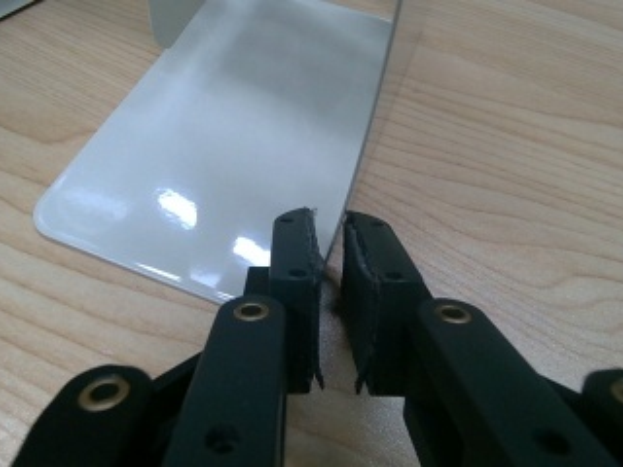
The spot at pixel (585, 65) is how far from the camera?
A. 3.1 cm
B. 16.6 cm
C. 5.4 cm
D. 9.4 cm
B.
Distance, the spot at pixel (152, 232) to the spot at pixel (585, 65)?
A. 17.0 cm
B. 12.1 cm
A.
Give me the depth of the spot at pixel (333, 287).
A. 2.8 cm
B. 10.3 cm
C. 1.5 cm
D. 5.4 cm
B.
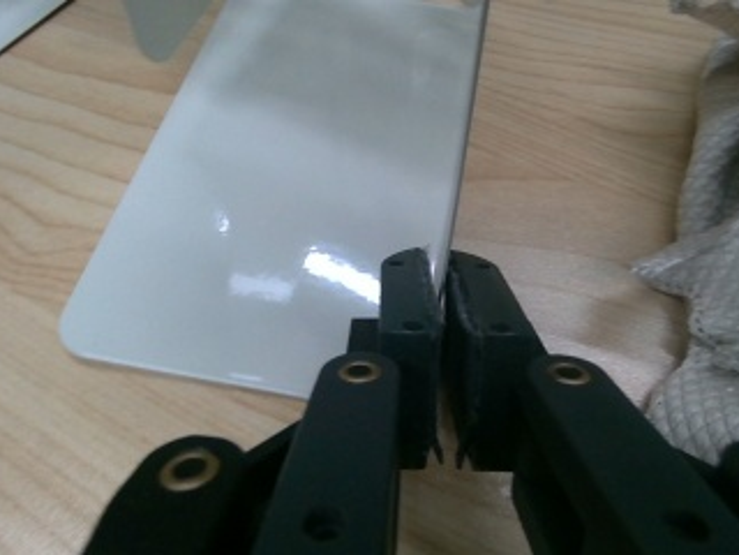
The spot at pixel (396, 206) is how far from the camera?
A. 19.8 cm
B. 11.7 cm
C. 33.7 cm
B.
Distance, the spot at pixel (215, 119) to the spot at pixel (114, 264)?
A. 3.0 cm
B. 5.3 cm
B.
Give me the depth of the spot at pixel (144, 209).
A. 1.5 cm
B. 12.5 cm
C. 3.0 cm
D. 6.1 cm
B.
